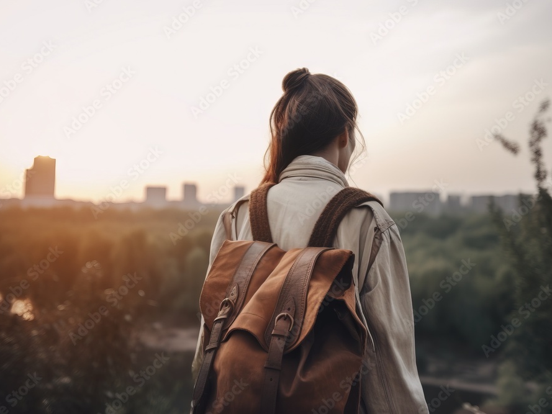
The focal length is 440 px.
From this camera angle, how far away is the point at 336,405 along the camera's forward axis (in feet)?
2.53

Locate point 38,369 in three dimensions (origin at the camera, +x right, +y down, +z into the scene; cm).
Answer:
(-131, 90, 241)

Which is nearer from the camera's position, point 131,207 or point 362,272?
point 362,272

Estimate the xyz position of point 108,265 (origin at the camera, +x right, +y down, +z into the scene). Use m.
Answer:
(-1.19, 0.42, 3.12)

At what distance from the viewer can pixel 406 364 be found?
939 mm

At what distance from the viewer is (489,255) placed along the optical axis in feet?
14.0

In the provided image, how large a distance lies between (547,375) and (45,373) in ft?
9.50

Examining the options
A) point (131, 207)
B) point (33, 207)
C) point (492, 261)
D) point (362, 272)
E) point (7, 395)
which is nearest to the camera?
point (362, 272)

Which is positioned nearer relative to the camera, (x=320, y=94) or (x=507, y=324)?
(x=320, y=94)

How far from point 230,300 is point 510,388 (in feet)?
11.5

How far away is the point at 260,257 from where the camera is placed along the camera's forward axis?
960 mm

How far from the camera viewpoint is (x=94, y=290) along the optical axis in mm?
2846

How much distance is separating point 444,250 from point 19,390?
12.4 feet

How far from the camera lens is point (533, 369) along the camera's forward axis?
2.74 meters

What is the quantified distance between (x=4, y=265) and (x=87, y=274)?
19.0 inches

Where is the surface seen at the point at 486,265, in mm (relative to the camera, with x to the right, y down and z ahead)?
(1974, 548, 4218)

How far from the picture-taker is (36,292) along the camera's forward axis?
2637 mm

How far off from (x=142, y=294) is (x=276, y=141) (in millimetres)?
2334

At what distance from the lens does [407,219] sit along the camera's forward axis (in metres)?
4.37

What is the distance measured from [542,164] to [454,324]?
234 cm

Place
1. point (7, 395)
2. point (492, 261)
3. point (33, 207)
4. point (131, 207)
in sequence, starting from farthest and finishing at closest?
point (492, 261), point (131, 207), point (33, 207), point (7, 395)

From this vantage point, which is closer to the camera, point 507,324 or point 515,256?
point 515,256

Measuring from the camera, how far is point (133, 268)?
3264mm
